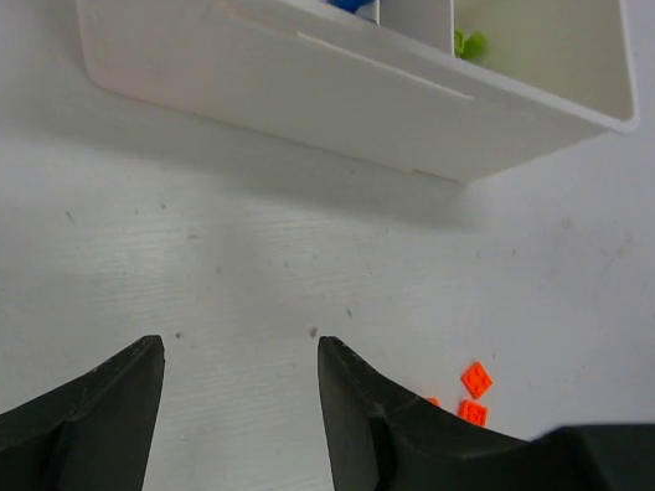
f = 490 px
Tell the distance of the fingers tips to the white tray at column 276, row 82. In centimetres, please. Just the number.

12.7

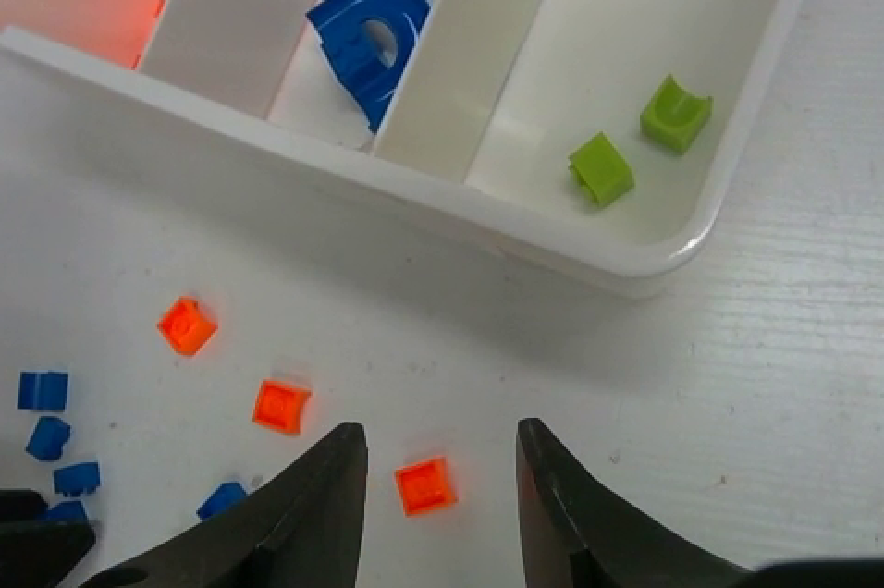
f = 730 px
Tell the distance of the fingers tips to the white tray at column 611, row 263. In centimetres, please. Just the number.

4.8

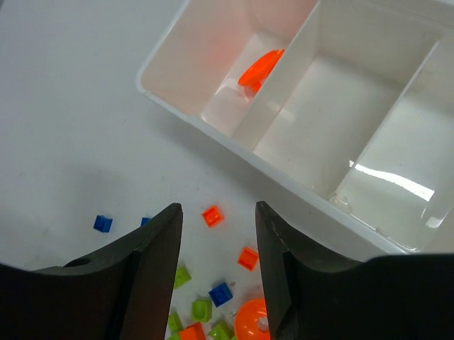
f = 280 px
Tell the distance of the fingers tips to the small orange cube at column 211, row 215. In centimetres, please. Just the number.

12.7

